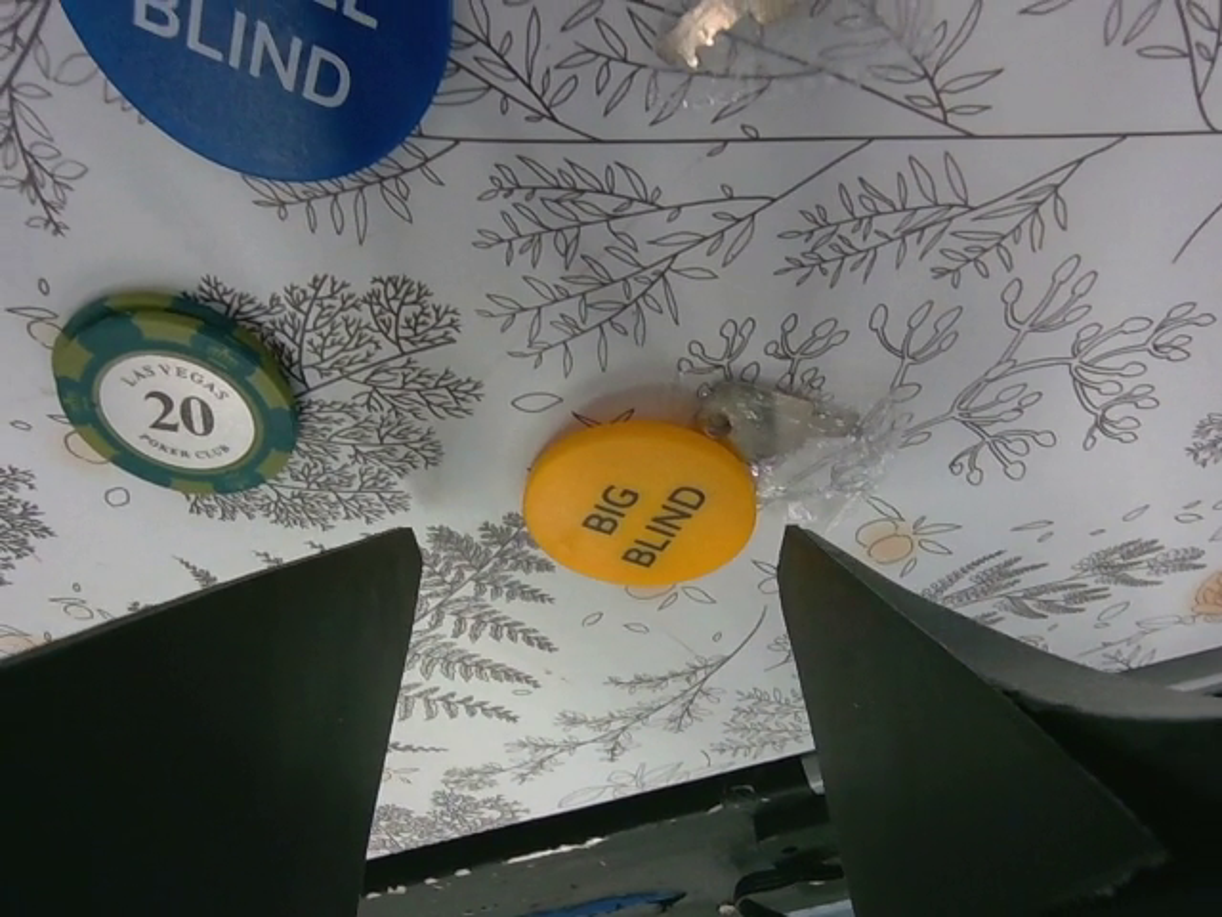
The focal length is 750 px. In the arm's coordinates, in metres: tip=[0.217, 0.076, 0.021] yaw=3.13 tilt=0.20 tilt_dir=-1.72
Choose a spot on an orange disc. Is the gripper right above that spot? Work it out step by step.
Orange disc: at (636, 503)
Spot straight below the gripper: (595, 516)
Gap right in the image ≈ 0.009 m
Gap up in the image ≈ 0.004 m
Image right, in the arm's axes = (cos(yaw), sin(yaw)) = (cos(3.13), sin(3.13)) = (-1.000, 0.012)
Image up, in the arm's axes = (-sin(yaw), cos(yaw)) = (-0.012, -1.000)
Move = gap right × image right + gap up × image up = 0.009 × (-1.000, 0.012) + 0.004 × (-0.012, -1.000) = (-0.009, -0.004) m
Target = tip + move = (0.217, 0.076) + (-0.009, -0.004) = (0.208, 0.072) m
Distance to move = √((-0.009)² + (-0.004)²) = 0.010 m
Lined up (within 0.02 m)? 0.010 < 0.02, so yes
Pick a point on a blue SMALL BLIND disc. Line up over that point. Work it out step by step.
Blue SMALL BLIND disc: at (258, 56)
Spot straight below the gripper: (595, 516)
Gap right in the image ≈ -0.044 m
Gap up in the image ≈ 0.087 m
Image right, in the arm's axes = (cos(yaw), sin(yaw)) = (cos(3.13), sin(3.13)) = (-1.000, 0.012)
Image up, in the arm's axes = (-sin(yaw), cos(yaw)) = (-0.012, -1.000)
Move = gap right × image right + gap up × image up = -0.044 × (-1.000, 0.012) + 0.087 × (-0.012, -1.000) = (0.043, -0.088) m
Target = tip + move = (0.217, 0.076) + (0.043, -0.088) = (0.260, -0.012) m
Distance to move = √(0.043² + (-0.088)²) = 0.098 m
Lined up before the move (within 0.02 m)? 0.098 ≥ 0.02, so no
